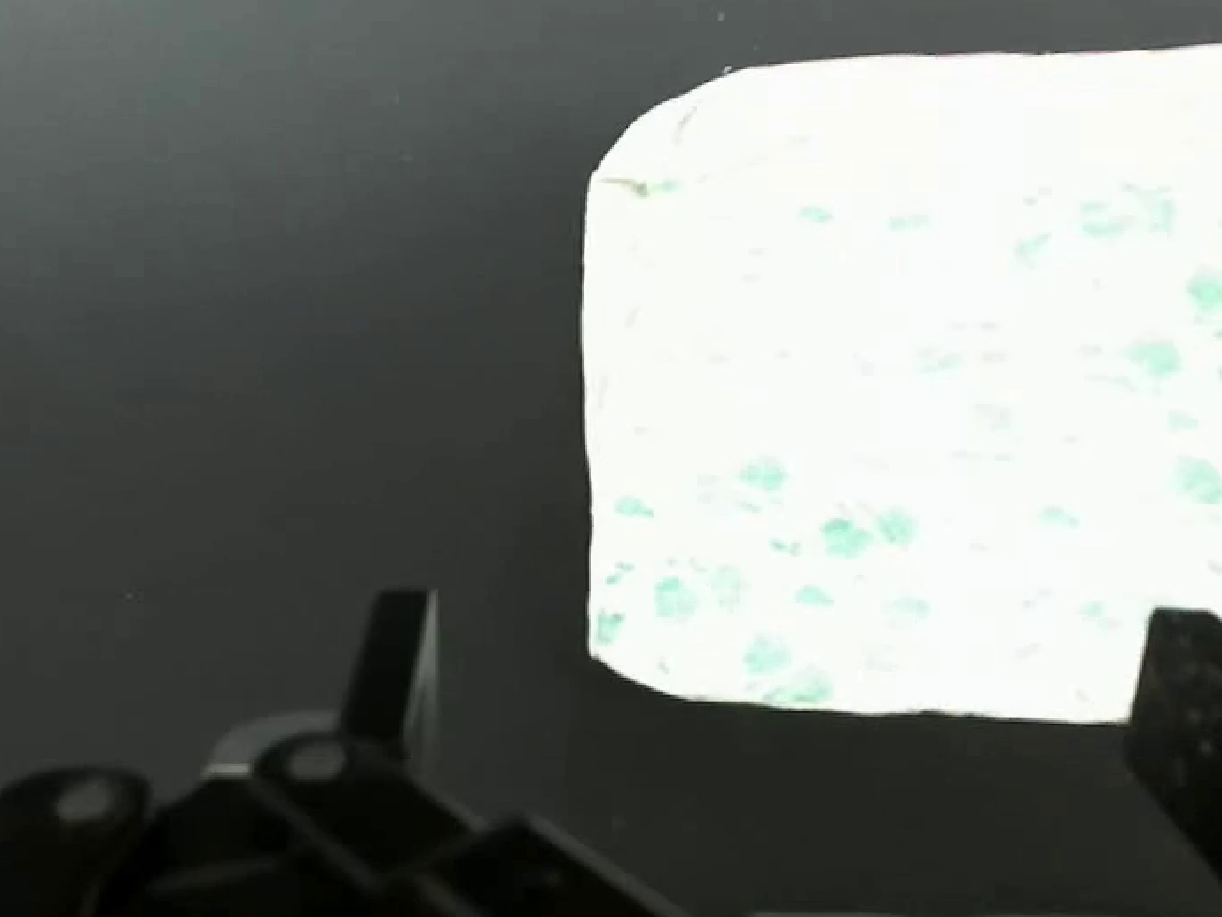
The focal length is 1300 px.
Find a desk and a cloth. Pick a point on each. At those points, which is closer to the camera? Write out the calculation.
Desk: pixel (206, 437), depth: about 39.5 cm
Cloth: pixel (940, 384), depth: about 34.9 cm
Compare the depths: 34.9 < 39.5
Closer: cloth
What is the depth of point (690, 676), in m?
0.39
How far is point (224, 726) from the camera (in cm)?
42.4
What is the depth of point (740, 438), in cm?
36.3
